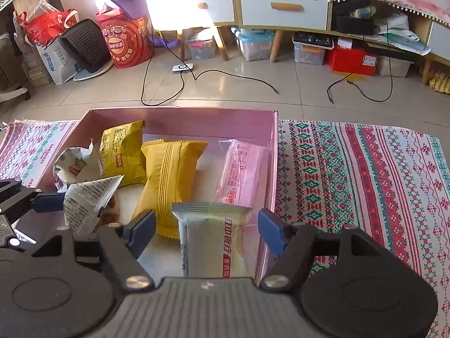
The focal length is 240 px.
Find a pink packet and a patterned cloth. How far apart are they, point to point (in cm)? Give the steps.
Pink packet: at (239, 180), depth ≈ 20.8 cm
Patterned cloth: at (383, 180), depth ≈ 21.2 cm
Difference in the image plane ≈ 17.2 cm
Depth difference = 21.2 - 20.8 = 0.4 cm
Straight-line distance = sqrt(difference in the image plane^2 + depth difference^2) = sqrt(17.2^2 + 0.4^2) = 17.2 cm
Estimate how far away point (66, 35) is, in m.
1.018
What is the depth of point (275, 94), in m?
0.859
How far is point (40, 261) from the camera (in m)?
0.055
